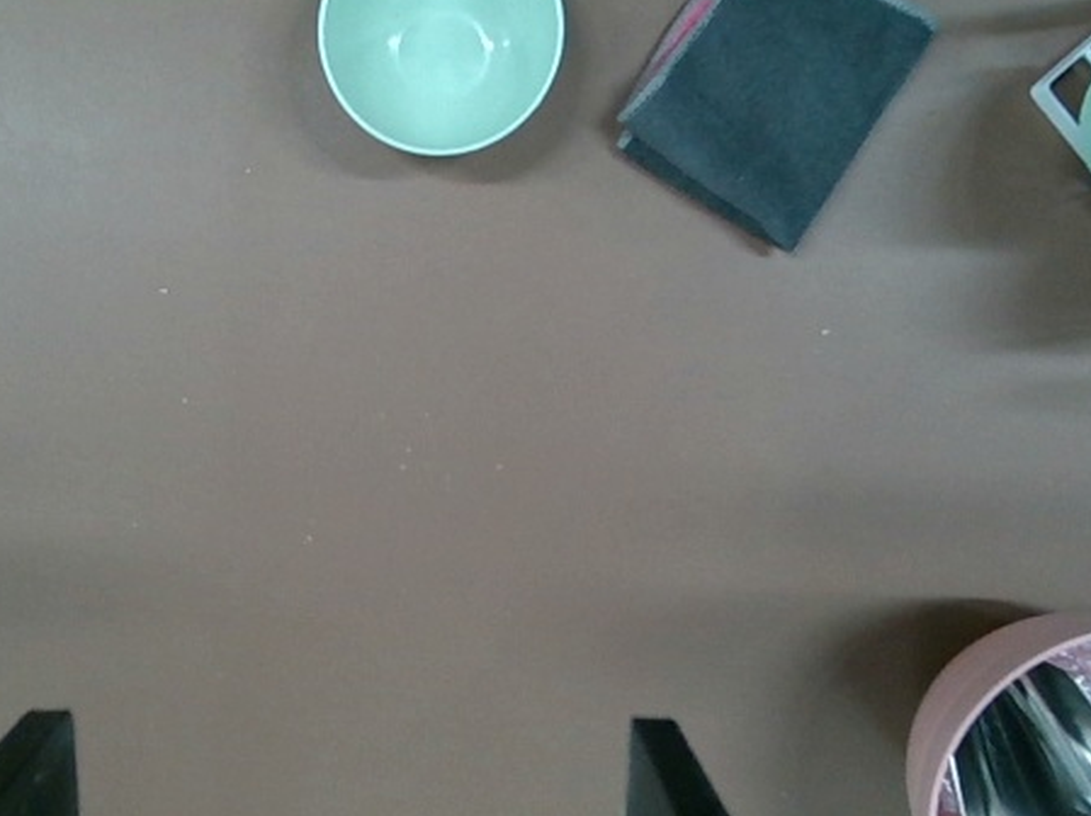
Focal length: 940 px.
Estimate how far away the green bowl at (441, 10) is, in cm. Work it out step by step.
True span: about 12.0 cm
Edges: (319, 27), (562, 27)
Span in pixels = 562 - 319 = 243 px
Distance = focal length * true span / span in pixels = 940 * 12.0 / 243 = 46.4 cm
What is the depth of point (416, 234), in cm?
52.2
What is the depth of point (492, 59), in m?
0.497
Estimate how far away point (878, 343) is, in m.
0.519
